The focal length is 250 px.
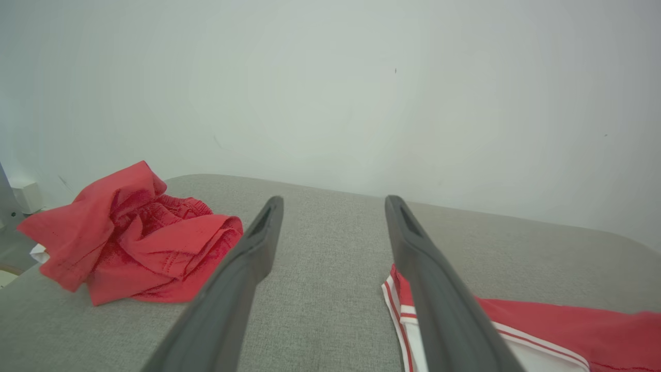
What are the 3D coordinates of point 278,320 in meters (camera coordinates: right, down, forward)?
(-0.048, 0.115, 0.230)

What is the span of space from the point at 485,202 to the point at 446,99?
30.2cm

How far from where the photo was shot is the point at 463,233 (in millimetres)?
403

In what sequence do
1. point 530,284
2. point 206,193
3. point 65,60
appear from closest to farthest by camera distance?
point 530,284
point 206,193
point 65,60

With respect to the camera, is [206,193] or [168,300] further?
[206,193]

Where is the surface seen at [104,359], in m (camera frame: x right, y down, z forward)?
(-0.180, 0.129, 0.187)

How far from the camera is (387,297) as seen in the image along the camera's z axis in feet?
0.868

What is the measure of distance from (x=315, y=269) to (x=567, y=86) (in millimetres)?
707

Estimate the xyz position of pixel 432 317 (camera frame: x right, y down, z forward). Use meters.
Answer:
(0.026, 0.031, 0.063)

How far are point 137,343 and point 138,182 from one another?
0.465 ft

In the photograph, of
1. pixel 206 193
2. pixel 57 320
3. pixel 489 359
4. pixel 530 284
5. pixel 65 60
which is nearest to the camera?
pixel 489 359

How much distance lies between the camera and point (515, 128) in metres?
0.589

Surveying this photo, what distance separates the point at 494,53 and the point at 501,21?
63mm

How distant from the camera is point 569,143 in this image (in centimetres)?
59.7

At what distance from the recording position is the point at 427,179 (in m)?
0.649

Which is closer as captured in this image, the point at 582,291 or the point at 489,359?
the point at 489,359

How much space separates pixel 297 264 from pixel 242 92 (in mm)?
461

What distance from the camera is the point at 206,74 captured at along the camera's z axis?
56.2cm

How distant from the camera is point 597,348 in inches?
8.42

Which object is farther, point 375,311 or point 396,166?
point 396,166

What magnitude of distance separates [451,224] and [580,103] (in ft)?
1.600

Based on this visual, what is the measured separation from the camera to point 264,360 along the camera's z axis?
0.663ft

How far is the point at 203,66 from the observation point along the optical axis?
1.823 feet
